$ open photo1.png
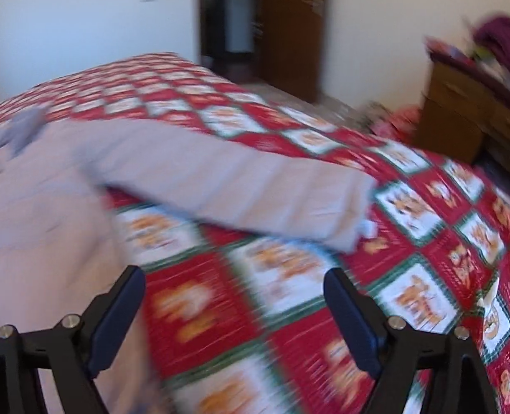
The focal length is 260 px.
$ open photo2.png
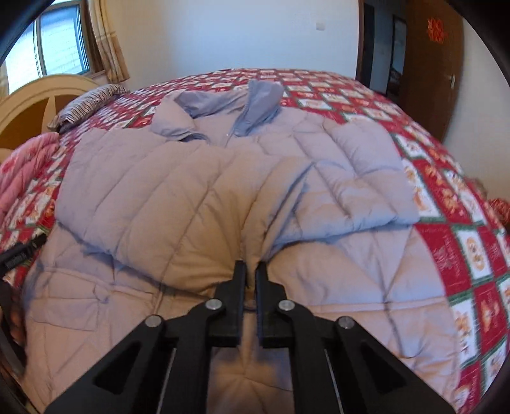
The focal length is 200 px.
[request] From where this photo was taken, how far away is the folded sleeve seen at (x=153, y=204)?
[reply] Around 125 mm.
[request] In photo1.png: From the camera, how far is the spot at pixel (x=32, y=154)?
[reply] Around 286 mm.
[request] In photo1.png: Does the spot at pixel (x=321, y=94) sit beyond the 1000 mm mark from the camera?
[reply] Yep.
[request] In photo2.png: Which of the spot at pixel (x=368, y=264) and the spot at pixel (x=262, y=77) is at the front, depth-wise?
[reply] The spot at pixel (x=368, y=264).
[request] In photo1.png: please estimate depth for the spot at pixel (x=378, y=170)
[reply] Around 358 mm.
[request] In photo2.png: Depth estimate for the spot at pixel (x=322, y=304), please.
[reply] Around 109 mm.
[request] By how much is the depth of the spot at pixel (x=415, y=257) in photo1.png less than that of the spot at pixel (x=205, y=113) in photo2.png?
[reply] 96 mm.
